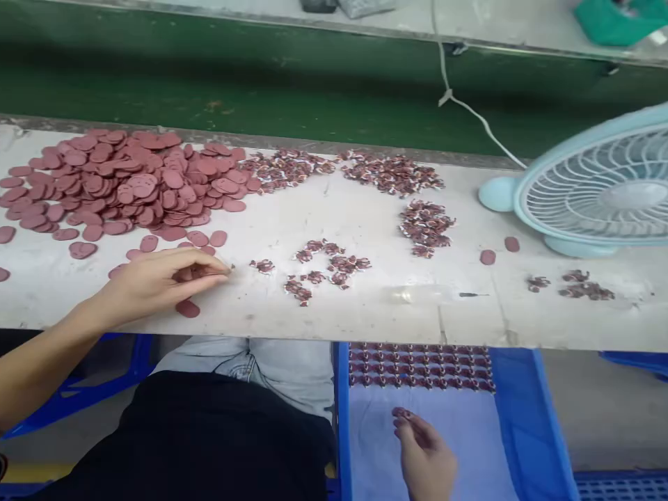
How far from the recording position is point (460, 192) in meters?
0.43

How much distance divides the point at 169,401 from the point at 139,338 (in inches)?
22.57

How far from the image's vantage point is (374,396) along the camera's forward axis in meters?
0.51

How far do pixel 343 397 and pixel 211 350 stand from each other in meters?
0.28

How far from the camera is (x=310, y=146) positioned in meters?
0.39

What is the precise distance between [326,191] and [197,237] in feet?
0.75

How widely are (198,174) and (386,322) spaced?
401mm

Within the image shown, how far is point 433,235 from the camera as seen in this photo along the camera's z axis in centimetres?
38.6

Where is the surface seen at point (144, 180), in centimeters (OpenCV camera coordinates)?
(-25.9, -12.8, 25.9)

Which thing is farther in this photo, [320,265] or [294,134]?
[294,134]

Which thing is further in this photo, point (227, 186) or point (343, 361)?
point (343, 361)

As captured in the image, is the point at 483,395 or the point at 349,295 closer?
the point at 349,295

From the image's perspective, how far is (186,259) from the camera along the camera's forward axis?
0.20 meters

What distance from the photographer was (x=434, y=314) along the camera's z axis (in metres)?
0.36

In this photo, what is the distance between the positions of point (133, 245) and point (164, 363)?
0.30 m

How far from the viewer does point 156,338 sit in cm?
73.6

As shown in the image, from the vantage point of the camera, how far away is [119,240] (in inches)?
10.74

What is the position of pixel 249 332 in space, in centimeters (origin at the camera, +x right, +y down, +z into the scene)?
(-11.8, 15.1, 28.1)

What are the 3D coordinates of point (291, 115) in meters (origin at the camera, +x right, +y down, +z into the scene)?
(-0.084, -0.337, 0.414)

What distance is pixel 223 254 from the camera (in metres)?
0.30

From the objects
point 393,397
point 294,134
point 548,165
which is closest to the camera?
point 548,165

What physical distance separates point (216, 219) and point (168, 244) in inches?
3.43

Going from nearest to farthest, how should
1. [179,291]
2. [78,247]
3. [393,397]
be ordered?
[179,291] → [78,247] → [393,397]
